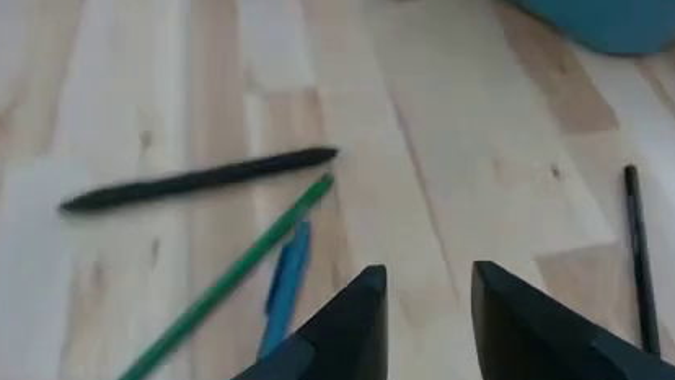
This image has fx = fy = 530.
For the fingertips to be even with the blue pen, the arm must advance 12.5 cm.
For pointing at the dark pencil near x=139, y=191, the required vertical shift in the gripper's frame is down.
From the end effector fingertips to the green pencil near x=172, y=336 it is 16.4 cm.
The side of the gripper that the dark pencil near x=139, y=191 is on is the left.
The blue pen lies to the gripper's left.
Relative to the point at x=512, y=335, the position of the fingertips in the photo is higher.
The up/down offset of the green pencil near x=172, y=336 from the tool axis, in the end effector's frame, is 8.3 cm down.
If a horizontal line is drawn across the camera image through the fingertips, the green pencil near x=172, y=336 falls below it.
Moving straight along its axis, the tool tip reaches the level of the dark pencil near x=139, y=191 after 16.2 cm.
